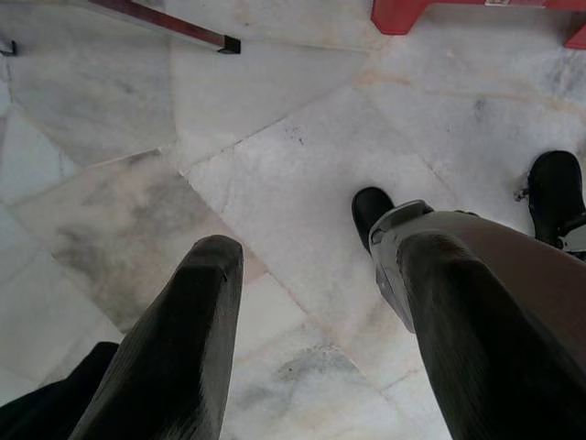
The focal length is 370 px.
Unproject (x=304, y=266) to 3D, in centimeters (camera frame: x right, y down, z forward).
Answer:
(1.1, 7.8, 64.2)

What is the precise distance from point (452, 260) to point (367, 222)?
1.706ft

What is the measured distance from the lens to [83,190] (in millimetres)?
666

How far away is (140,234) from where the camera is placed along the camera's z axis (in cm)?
66.5

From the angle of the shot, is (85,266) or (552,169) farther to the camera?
(85,266)

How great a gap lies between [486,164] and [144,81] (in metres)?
0.586

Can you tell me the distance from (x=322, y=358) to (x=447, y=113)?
1.537ft

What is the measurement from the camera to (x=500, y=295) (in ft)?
0.226

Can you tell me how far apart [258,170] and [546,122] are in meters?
0.464

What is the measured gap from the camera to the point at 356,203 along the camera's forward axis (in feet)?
1.994

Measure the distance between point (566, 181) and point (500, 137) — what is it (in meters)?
0.117

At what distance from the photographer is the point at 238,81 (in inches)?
24.06

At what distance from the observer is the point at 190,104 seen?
2.044 ft

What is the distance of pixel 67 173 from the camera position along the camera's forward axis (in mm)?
665

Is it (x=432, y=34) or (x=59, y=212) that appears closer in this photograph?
(x=432, y=34)

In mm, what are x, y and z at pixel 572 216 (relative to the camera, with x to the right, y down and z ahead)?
(421, -7, 565)

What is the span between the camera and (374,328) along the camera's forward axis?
2.117ft

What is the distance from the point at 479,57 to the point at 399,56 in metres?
0.122

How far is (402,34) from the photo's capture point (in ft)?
1.886

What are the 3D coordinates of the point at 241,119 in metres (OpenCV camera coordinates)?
(-0.095, -0.170, 0.620)
